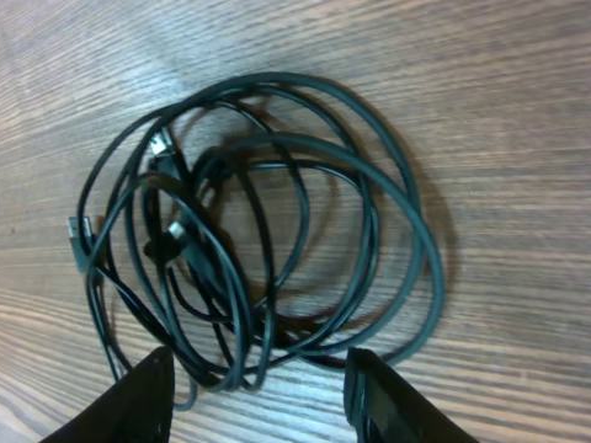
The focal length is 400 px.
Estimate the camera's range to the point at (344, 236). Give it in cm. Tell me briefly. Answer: Estimated at 16.4 cm.
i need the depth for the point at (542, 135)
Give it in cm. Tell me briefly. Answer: The point at (542, 135) sits about 12.7 cm away.
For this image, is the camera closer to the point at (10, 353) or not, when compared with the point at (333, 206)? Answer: No
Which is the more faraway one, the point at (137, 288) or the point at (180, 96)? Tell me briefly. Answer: The point at (137, 288) is further.
